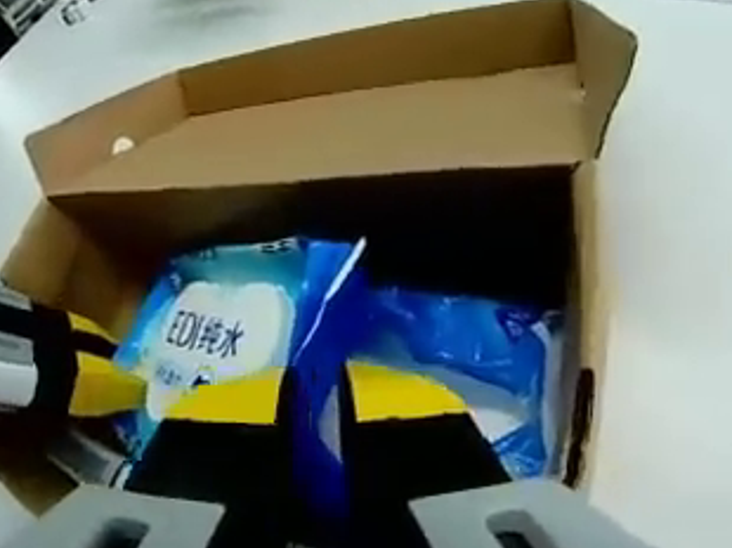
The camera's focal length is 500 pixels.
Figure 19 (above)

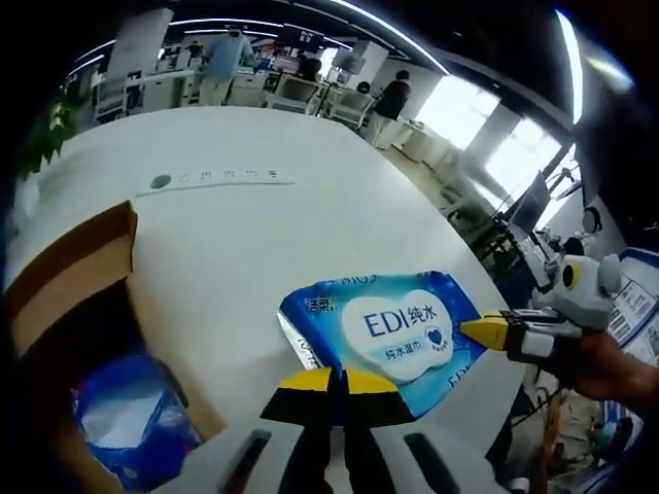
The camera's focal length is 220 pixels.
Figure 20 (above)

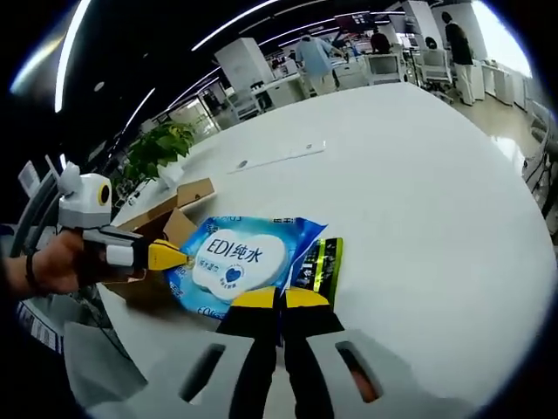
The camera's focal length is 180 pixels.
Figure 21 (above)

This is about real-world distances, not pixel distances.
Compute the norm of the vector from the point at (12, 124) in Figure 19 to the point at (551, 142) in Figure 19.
about 86.3 centimetres
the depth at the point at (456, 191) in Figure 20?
about 180.3 centimetres
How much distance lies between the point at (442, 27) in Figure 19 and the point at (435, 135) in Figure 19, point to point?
about 11.4 centimetres
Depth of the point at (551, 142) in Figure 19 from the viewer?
about 15.0 centimetres
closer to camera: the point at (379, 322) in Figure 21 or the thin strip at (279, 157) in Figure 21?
the point at (379, 322) in Figure 21
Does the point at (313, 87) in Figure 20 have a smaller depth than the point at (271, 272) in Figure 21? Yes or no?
no
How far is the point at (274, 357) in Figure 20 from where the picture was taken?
about 18.8 centimetres
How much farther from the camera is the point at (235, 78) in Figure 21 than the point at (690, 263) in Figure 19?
405.3 centimetres
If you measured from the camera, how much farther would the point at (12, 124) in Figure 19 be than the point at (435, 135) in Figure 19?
about 48.4 centimetres
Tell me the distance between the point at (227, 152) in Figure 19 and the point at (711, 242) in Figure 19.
about 23.8 centimetres
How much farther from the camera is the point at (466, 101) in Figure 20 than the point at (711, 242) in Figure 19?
245.0 centimetres
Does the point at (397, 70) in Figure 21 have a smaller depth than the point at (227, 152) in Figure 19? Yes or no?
no
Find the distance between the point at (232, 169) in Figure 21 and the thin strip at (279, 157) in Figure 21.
about 16.3 centimetres
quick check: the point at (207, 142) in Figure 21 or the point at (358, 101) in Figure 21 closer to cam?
the point at (358, 101) in Figure 21
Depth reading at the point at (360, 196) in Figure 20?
about 44.6 centimetres
